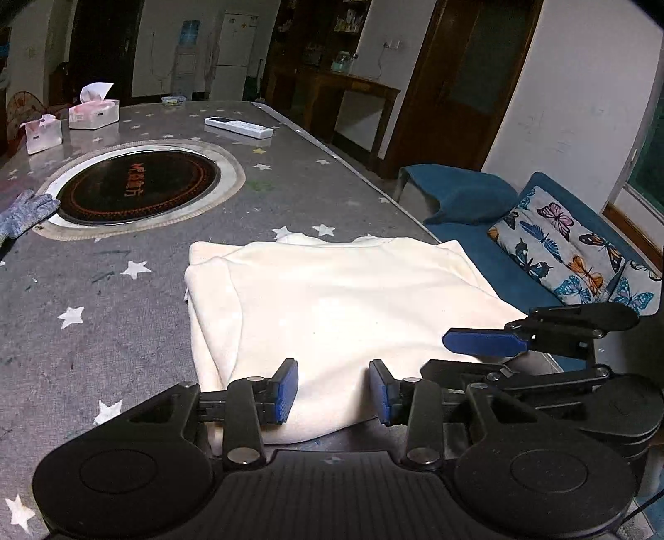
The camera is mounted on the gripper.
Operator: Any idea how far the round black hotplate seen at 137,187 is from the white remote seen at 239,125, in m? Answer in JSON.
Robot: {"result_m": 0.293}
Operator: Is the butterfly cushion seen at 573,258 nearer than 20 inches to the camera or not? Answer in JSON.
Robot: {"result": false}
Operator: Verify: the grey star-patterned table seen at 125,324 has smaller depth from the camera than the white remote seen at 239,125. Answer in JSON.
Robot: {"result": true}
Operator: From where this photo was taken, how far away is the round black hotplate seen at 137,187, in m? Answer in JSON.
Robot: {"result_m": 0.312}
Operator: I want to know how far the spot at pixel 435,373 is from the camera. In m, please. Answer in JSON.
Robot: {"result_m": 0.160}
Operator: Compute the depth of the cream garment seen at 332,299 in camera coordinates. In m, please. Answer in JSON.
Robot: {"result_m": 0.209}
